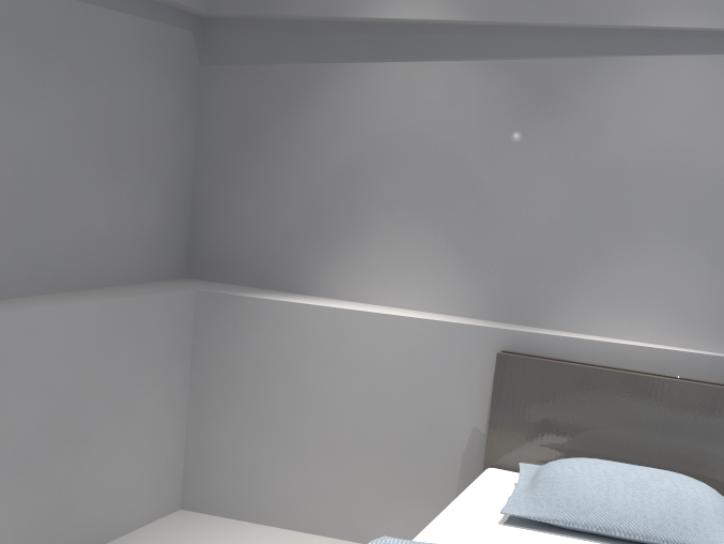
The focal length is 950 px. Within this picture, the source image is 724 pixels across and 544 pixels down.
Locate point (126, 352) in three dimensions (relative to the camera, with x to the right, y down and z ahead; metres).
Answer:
(-0.85, 0.29, 3.43)

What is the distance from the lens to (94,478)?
3.36 metres

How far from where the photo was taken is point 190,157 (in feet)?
13.2

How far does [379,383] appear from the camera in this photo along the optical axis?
11.8ft

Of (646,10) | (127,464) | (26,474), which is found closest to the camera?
(26,474)

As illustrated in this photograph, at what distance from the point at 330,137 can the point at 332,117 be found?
80mm

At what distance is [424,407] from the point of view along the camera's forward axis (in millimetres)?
3538

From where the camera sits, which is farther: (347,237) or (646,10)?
(347,237)

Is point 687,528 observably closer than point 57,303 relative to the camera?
Yes

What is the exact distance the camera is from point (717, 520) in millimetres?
2684

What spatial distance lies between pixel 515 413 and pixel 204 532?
1282 mm

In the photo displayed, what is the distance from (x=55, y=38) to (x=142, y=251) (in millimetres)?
928

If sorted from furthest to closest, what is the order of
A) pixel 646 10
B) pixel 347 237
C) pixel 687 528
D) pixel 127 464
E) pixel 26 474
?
1. pixel 347 237
2. pixel 127 464
3. pixel 646 10
4. pixel 26 474
5. pixel 687 528

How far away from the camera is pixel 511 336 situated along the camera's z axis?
343cm

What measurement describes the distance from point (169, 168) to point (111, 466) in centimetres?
122

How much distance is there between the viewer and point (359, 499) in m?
3.64

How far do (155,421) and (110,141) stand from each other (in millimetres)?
1064

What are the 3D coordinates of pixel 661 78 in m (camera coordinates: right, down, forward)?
(1.05, -0.67, 3.30)

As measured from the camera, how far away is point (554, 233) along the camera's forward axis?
11.4ft

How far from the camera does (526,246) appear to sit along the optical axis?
11.6ft

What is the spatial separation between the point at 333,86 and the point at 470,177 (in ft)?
2.22

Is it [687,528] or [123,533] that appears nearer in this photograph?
[687,528]

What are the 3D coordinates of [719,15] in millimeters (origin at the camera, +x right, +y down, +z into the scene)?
(1201, -861, 3173)
